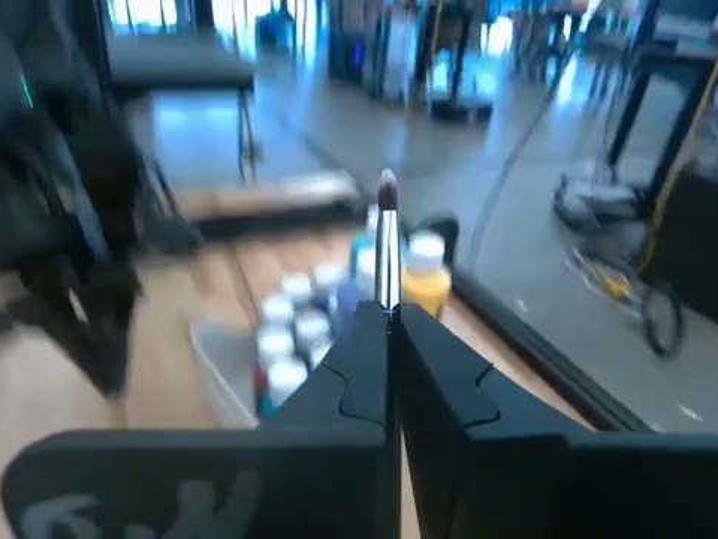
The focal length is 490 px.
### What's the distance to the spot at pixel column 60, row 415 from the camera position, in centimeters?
40.3 cm

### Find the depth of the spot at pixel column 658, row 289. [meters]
2.191 m

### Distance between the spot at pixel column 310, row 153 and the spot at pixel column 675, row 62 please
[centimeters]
219.2 cm

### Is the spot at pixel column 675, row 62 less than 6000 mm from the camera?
Yes

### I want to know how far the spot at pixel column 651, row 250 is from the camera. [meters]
2.293 m

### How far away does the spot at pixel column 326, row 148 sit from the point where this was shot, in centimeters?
358.8 cm

